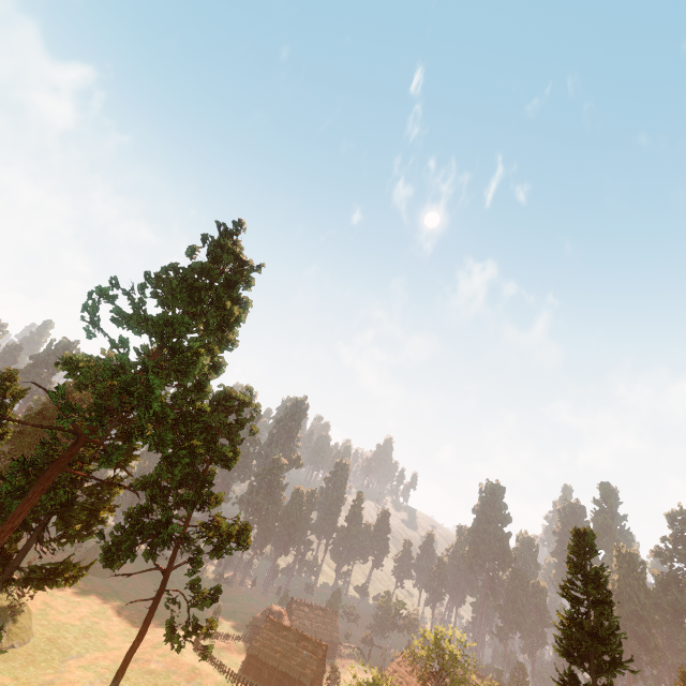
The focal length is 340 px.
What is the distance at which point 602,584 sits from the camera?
27.4 m

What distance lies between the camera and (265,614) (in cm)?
7238

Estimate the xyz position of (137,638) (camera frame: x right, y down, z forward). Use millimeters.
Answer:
(-15326, 22048, 25609)

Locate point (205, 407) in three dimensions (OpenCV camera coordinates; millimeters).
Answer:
(-11595, 5459, 28875)

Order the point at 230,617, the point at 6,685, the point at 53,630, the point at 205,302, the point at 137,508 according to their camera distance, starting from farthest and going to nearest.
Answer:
1. the point at 230,617
2. the point at 53,630
3. the point at 6,685
4. the point at 205,302
5. the point at 137,508

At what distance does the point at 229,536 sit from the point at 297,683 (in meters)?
49.3

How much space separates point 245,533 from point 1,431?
25.1m

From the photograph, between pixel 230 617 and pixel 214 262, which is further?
pixel 230 617

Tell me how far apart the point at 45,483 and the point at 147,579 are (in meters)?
76.3

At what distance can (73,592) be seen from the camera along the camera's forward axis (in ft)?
199

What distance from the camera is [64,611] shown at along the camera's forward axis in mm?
53406

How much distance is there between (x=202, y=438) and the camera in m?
27.4

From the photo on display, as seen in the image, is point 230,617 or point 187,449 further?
point 230,617

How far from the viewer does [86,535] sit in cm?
3144

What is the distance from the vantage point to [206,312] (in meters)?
29.7

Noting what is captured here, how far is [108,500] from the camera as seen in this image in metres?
31.5

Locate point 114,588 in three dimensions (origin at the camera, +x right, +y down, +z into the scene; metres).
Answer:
(-46.08, 49.53, 69.06)

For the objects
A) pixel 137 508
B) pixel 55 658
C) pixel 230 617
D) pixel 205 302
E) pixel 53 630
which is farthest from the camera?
pixel 230 617

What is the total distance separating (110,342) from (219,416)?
10.9m

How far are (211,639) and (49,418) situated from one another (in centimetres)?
4998

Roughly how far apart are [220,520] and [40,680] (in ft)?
109

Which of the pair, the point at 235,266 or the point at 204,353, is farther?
the point at 235,266

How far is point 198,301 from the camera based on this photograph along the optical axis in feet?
93.7
